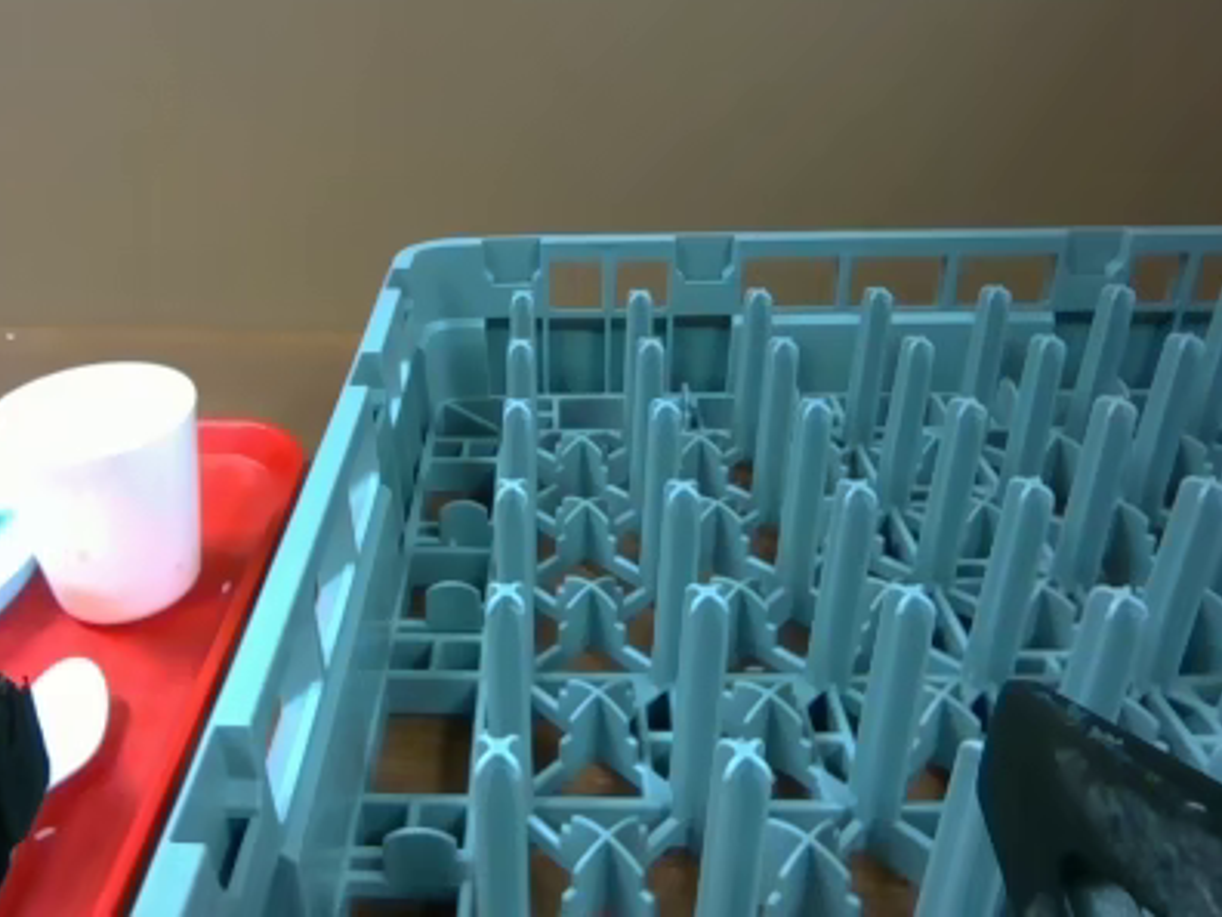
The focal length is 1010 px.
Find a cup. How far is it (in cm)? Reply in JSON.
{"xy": [91, 433], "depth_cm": 37.0}
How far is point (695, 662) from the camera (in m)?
0.282
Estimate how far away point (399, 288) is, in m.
0.436
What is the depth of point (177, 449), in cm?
35.9
